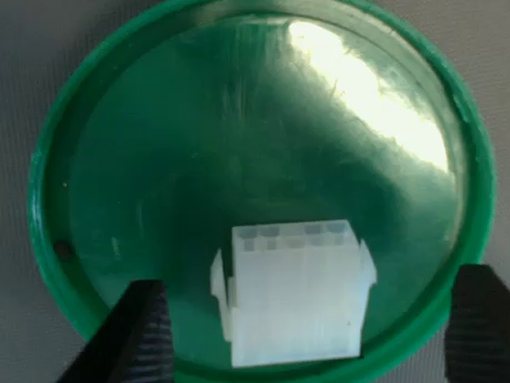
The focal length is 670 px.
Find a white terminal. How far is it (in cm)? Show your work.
Position in the image: (293, 307)
Edge pixels: (218, 298), (369, 288)
Size in pixels = √((369 - 218)² + (298 - 288)²) = 151 px
Actual size ≈ 2.8 cm
Depth = focal length × actual size / size in pixels = 670 × 2.8 / 151 = 12.4 cm
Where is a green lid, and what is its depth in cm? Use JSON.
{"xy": [255, 101], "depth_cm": 12.4}
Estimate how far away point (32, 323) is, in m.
0.138
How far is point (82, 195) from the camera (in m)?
0.128
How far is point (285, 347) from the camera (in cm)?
12.5
